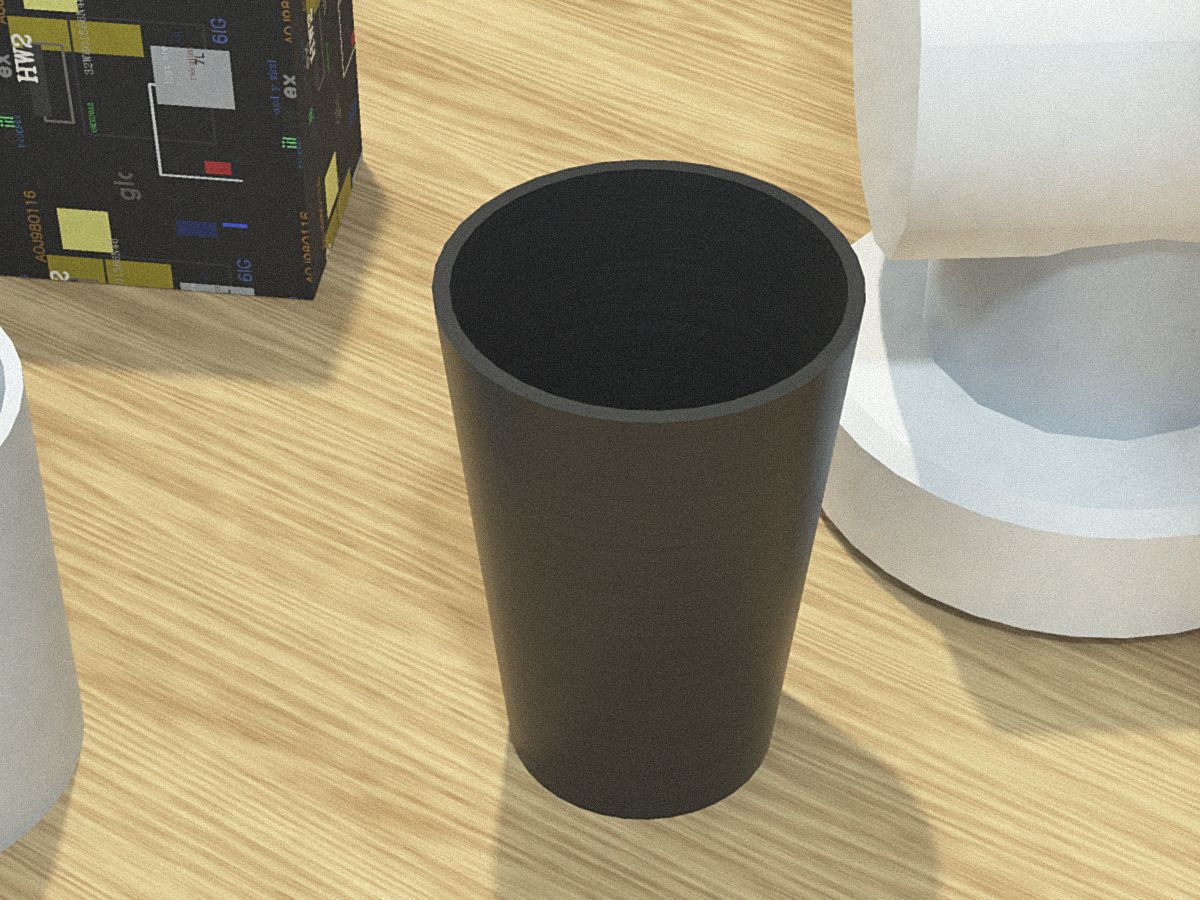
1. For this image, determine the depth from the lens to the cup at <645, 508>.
Estimated at 44.0 centimeters.
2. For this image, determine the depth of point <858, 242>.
Estimated at 58.8 centimeters.
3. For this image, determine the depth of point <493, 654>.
Estimated at 53.7 centimeters.
